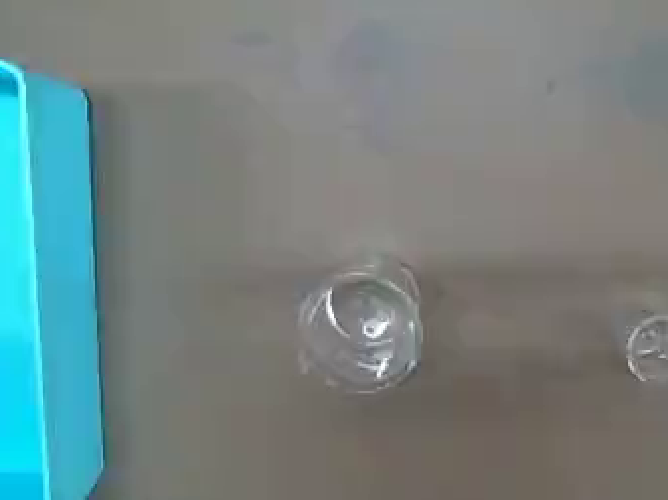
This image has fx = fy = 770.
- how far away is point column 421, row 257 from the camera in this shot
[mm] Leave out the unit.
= 558
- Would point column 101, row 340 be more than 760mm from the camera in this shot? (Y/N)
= N
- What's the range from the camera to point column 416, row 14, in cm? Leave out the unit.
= 53.3
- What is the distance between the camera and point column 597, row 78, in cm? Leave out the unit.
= 52.2
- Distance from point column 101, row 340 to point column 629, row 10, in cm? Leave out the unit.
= 45.4
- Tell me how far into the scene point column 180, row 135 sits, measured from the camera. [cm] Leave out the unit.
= 56.9
